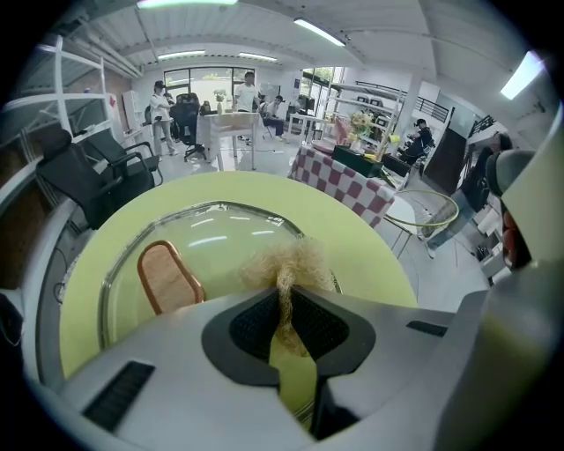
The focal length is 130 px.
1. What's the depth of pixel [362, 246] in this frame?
20.0 centimetres.
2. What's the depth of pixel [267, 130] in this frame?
366.1 centimetres.
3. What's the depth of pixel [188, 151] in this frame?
213.7 centimetres.
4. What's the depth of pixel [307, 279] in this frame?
10.9 centimetres.
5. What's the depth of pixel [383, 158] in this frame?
75.3 centimetres.
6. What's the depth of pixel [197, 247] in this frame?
16.3 centimetres.
